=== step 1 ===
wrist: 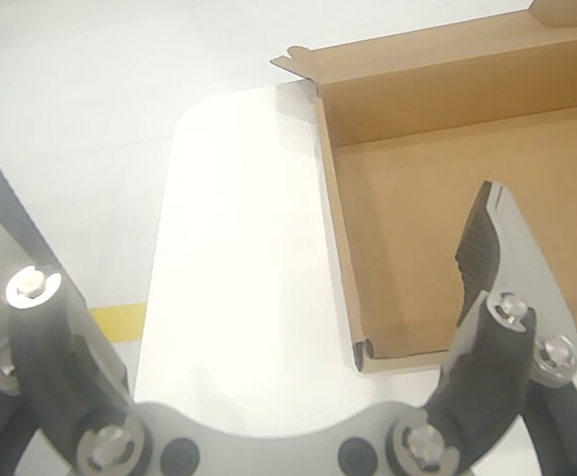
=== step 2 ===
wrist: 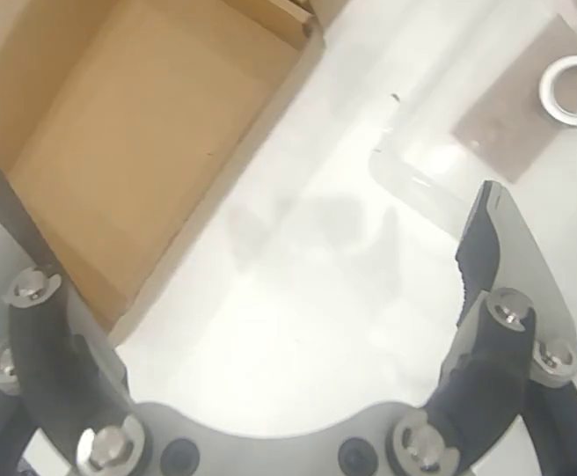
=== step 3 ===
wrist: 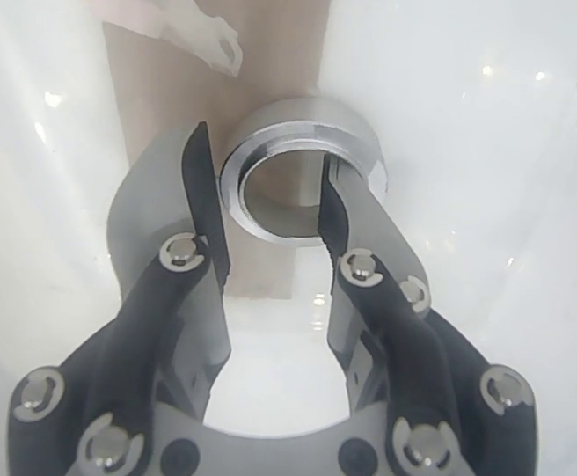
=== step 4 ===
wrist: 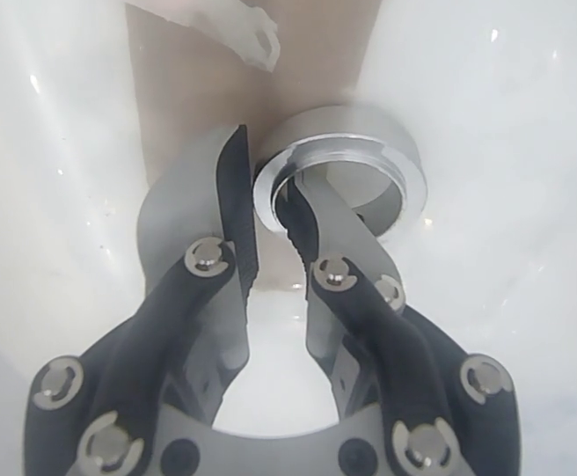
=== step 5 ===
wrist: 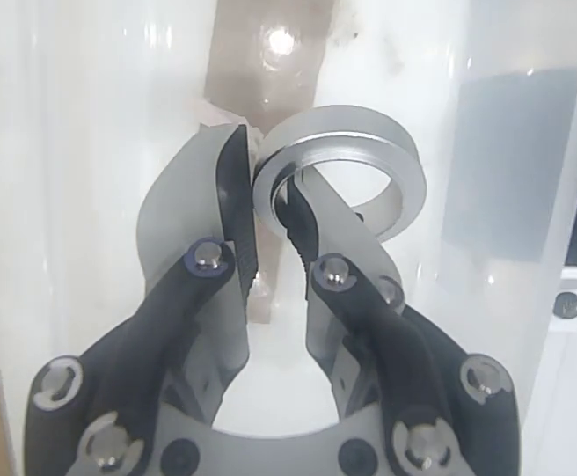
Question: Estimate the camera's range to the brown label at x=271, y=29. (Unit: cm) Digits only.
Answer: 21.6

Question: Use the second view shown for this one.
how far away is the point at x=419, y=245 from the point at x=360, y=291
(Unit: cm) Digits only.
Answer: 5.8

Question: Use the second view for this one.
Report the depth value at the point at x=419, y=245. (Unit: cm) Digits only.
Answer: 33.0

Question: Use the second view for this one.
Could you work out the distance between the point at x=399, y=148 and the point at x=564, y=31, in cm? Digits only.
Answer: 14.8

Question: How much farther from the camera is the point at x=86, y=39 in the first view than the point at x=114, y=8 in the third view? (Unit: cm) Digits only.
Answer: 186.5

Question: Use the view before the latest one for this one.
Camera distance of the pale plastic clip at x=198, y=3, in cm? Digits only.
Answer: 9.3

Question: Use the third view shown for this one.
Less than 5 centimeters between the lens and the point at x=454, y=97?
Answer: no

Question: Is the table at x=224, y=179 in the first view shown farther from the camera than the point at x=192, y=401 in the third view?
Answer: yes

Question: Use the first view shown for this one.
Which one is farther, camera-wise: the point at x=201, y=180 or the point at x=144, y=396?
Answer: point at x=201, y=180

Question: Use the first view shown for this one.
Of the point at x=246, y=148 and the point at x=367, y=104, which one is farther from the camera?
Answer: point at x=246, y=148

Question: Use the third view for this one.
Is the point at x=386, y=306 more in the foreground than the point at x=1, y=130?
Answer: yes

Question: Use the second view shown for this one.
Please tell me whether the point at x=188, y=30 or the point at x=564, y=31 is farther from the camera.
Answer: point at x=188, y=30

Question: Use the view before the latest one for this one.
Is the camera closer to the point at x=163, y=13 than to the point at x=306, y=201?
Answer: yes

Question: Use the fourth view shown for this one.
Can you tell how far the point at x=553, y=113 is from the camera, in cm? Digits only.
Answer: 11.5

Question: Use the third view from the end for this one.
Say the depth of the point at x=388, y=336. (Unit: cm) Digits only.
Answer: 8.1

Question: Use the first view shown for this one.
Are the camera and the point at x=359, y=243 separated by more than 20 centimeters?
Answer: yes

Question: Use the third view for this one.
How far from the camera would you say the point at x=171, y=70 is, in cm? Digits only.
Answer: 11.8

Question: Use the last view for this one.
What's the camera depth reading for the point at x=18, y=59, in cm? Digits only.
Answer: 21.0

